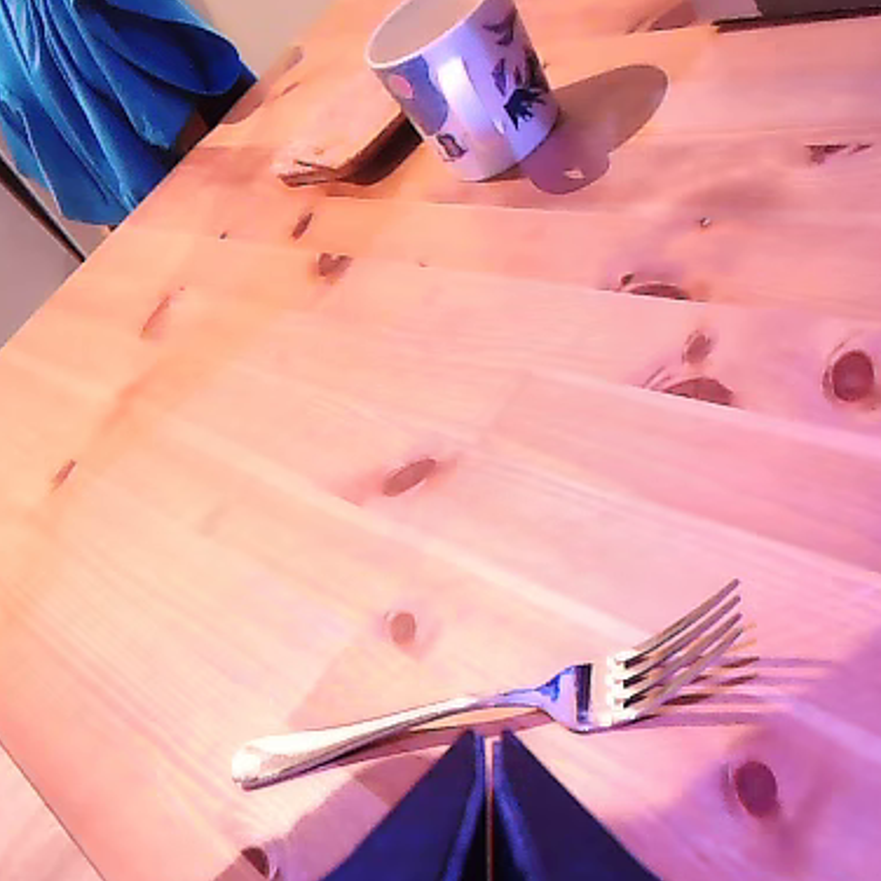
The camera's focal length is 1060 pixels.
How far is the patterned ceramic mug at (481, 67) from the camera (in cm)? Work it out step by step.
True size ≈ 7.5 cm
Opposite edges: (408, 117), (527, 38)
Size in pixels = √((527 − 408)² + (117 − 38)²) = 143 px
Depth = focal length × true size ÷ size in pixels = 1060 × 7.5 ÷ 143 = 55.6 cm
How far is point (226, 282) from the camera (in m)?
0.711
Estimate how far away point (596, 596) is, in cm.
37.7
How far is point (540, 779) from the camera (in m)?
0.115
